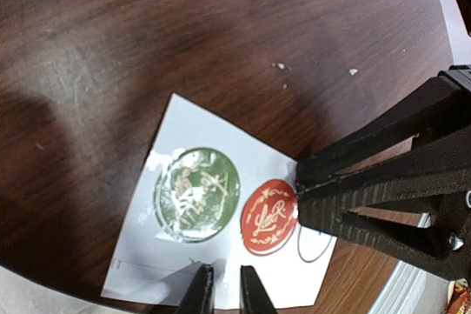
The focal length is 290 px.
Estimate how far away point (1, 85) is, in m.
0.06
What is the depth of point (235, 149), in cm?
10.3
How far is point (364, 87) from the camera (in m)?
0.16
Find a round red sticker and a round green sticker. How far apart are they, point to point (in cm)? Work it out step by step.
Round red sticker: pixel (269, 217), depth ≈ 11.4 cm
Round green sticker: pixel (197, 189), depth ≈ 9.4 cm
Gap in the image plane ≈ 3.2 cm
Depth gap = 11.4 − 9.4 = 2.0 cm
Straight-line distance = √(gap in the image plane² + depth gap²) = √(3.2² + 2.0²) = 3.8 cm
